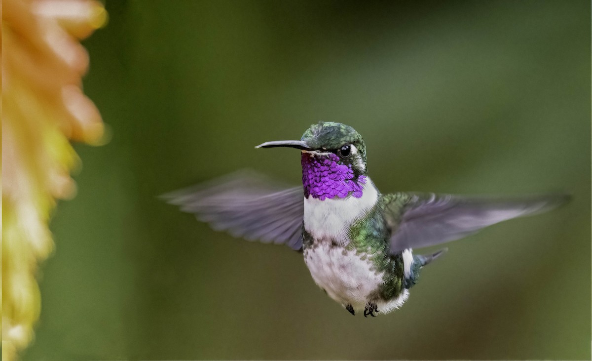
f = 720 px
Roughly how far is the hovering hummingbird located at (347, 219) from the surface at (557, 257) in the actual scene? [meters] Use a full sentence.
As the crow flies, the hovering hummingbird located at (347, 219) to the surface at (557, 257) is 0.101 meters.

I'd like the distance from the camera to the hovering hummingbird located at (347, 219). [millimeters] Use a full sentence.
In camera coordinates, the hovering hummingbird located at (347, 219) has a depth of 171 millimeters.

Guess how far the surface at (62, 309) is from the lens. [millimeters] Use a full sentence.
Looking through the camera, the surface at (62, 309) is about 238 millimeters away.

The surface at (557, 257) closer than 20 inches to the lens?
Yes

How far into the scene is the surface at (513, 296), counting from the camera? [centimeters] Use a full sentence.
The surface at (513, 296) appears at a camera distance of 23.7 centimeters.

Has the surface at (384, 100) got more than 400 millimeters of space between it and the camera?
No

